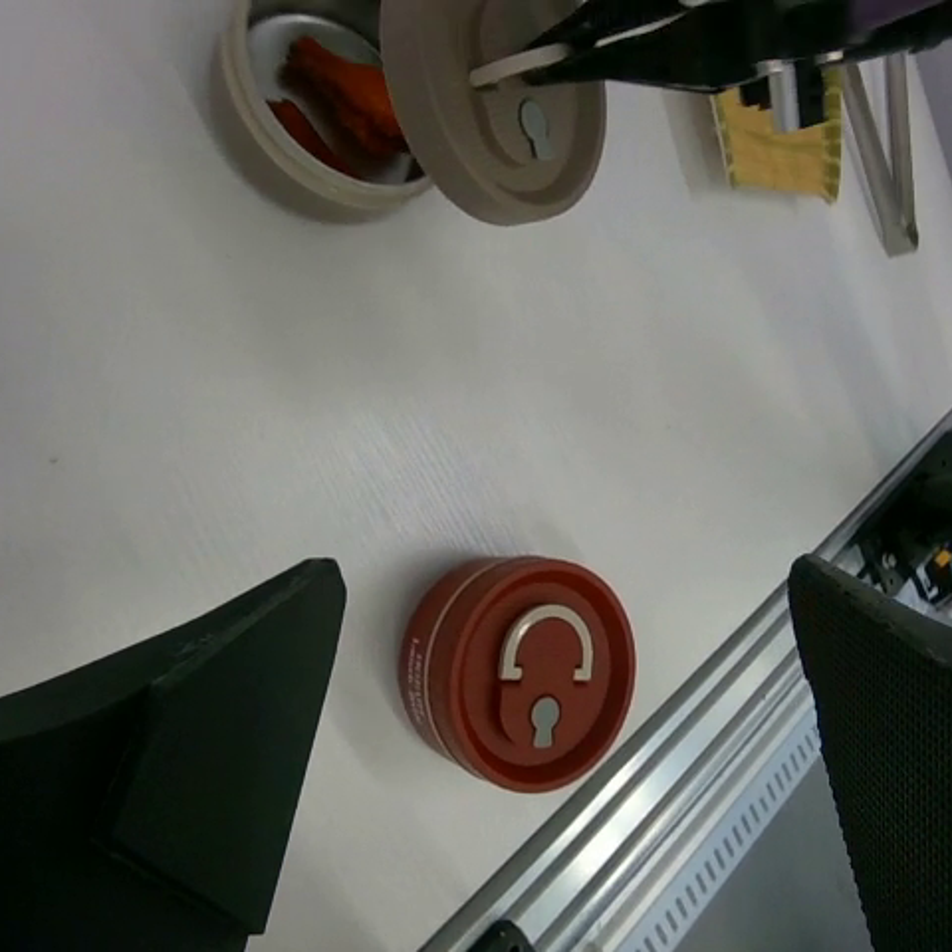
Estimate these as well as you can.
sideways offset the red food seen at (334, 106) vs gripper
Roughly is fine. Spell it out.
left one hundred fifteen millimetres

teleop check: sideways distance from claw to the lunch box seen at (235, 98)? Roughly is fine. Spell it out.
left one hundred forty-one millimetres

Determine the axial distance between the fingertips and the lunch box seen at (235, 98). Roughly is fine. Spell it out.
two hundred fifty-four millimetres

